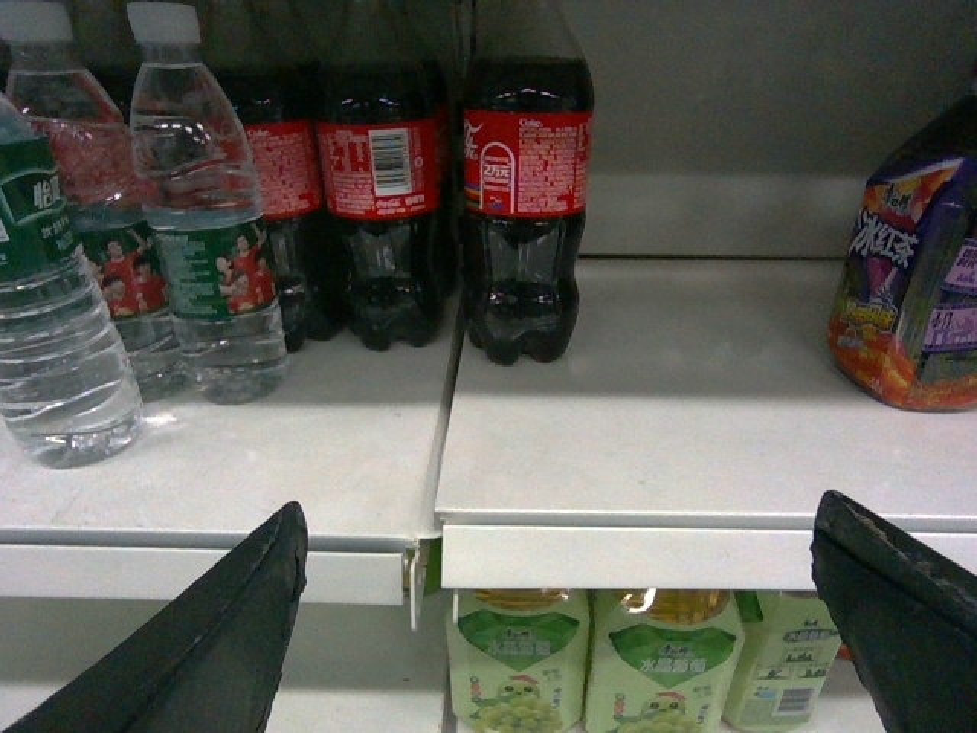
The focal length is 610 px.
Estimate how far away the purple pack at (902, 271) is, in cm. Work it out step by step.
Physical span ≈ 15.2 cm
Edge pixels: (902, 145), (902, 408)
Apparent span = 408 - 145 = 263 px
Distance = focal length * physical span / apparent span = 610 * 15.2 / 263 = 35.3 cm
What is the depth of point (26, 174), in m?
0.268
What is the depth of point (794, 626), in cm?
39.6
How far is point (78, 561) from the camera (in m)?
0.293
